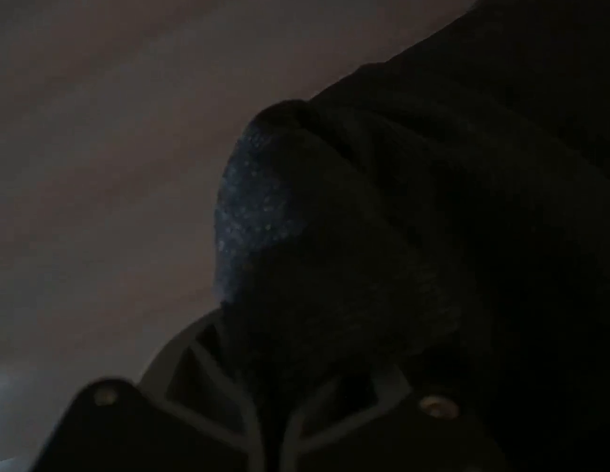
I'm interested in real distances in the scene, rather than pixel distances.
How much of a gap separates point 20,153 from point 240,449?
0.875 metres

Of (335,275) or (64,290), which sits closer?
(335,275)

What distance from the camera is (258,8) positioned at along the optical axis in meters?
0.713

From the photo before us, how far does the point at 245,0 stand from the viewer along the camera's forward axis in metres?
0.706

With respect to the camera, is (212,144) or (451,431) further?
(212,144)

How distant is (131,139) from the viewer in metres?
0.773

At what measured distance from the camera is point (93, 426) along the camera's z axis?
70mm

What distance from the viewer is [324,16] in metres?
0.729

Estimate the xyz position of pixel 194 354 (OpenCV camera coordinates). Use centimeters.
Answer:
(-2.2, 2.4, 9.4)

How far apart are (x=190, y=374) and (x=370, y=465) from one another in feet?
0.130

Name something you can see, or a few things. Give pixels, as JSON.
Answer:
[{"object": "black pants", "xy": [490, 169]}]

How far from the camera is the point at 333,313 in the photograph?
0.097m

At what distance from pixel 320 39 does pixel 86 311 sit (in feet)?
2.253

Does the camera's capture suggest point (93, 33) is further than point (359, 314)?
Yes

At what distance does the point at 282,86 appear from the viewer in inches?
30.16

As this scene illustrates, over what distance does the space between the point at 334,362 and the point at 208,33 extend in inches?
29.20

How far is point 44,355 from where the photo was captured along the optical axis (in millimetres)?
920

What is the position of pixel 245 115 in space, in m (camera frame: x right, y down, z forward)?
(-0.101, -0.207, 0.780)
